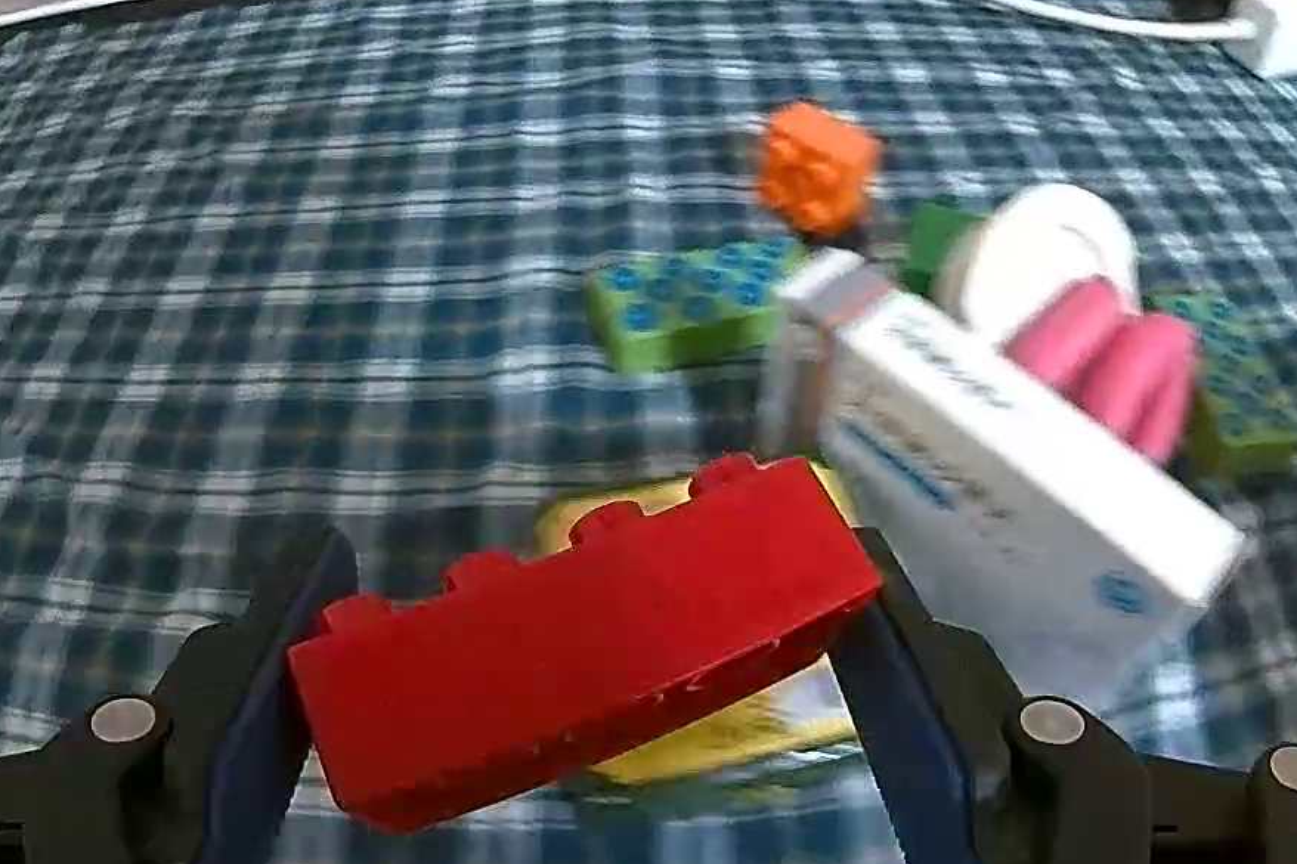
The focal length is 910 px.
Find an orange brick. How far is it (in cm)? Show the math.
Position in the image: (819, 164)
Edge pixels: (757, 160), (873, 185)
Size in pixels = sqrt((873 - 757)^2 + (185 - 160)^2) = 119 px
Real size: about 3.8 cm
Distance = focal length * real size / size in pixels = 910 * 3.8 / 119 = 29.1 cm
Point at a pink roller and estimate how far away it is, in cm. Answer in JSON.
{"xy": [1099, 364], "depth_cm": 19.9}
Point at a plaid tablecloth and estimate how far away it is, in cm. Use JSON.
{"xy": [65, 364], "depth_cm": 26.0}
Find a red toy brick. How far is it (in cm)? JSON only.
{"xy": [582, 668], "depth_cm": 8.6}
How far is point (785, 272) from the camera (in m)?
0.26
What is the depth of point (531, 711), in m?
0.08
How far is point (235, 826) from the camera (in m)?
0.07
